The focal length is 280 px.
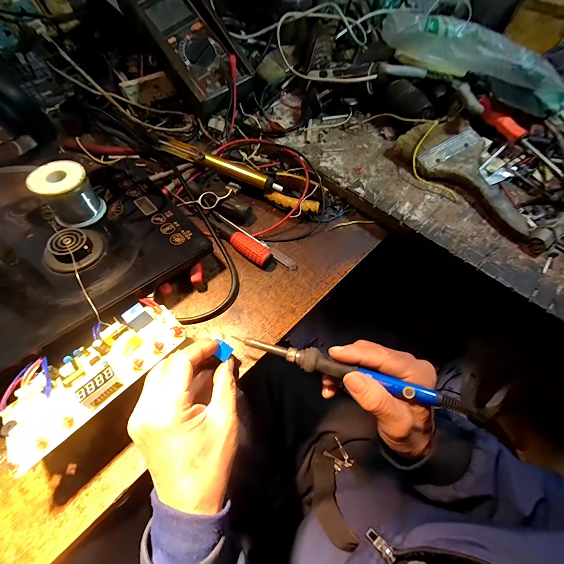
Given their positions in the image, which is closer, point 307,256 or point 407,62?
point 307,256

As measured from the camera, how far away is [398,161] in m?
0.41

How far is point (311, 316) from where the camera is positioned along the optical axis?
107.7 cm

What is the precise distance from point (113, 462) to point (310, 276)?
27.4 cm

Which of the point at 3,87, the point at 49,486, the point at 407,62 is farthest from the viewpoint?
the point at 407,62

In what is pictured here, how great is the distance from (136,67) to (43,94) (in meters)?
0.17

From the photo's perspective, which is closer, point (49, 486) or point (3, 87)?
point (49, 486)

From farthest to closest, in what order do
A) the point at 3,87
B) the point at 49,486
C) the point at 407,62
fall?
the point at 407,62 → the point at 3,87 → the point at 49,486

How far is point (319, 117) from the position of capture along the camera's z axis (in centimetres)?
46.4

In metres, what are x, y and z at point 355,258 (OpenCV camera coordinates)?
(0.097, -0.030, 0.373)

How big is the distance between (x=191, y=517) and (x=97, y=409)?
4.27 inches

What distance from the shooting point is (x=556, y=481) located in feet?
1.04

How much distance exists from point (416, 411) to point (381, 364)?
53 millimetres

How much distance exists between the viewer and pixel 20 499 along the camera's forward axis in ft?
0.78

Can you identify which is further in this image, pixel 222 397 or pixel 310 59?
pixel 310 59

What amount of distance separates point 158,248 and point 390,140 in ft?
1.23

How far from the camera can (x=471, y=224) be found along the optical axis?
14.30 inches

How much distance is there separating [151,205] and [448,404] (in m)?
0.37

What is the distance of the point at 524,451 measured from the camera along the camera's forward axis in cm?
70.0

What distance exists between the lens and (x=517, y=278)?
32.6 cm

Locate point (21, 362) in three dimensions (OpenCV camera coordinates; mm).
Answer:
(-229, 70, 249)

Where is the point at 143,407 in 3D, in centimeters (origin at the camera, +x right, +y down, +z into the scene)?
(-10.5, 9.6, 21.5)

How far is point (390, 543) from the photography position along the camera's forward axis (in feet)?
0.82
